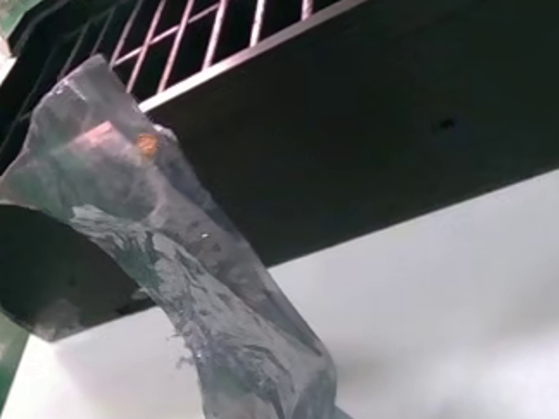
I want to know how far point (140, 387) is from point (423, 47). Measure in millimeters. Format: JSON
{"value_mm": 298}
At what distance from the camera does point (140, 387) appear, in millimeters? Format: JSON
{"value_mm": 477}
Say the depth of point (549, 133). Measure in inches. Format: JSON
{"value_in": 15.4}
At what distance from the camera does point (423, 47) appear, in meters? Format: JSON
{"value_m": 0.353}
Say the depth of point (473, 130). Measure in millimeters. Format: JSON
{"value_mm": 391}
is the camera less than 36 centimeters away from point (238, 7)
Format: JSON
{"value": false}
